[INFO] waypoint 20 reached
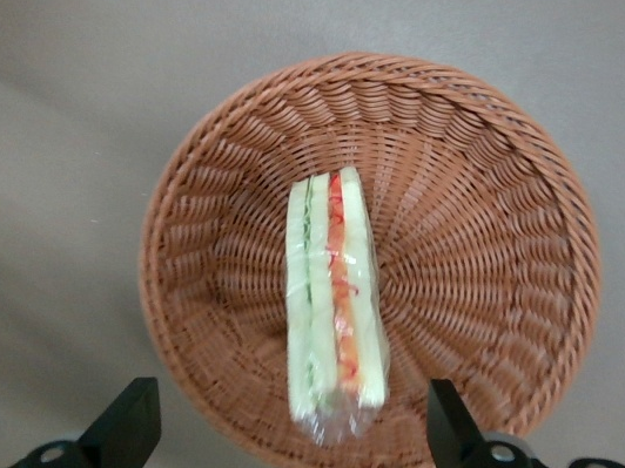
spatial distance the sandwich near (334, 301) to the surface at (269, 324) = 113 millimetres
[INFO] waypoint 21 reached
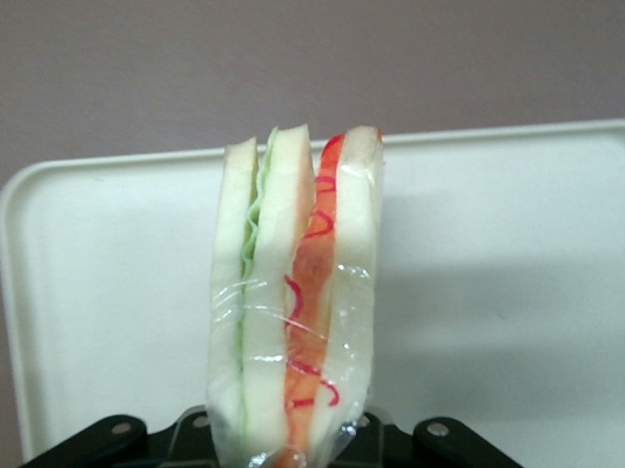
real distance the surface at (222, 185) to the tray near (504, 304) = 200 millimetres
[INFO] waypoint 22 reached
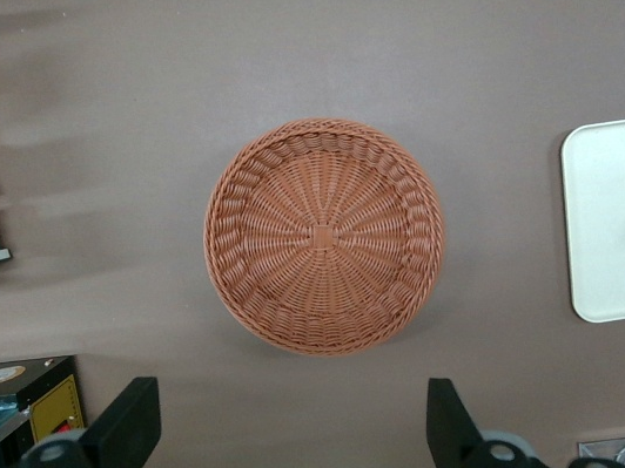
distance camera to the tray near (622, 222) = 591 millimetres
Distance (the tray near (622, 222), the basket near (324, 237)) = 399 millimetres
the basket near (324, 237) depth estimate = 600 millimetres
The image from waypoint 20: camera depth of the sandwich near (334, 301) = 248 millimetres
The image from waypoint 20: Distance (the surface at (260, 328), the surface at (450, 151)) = 189 millimetres
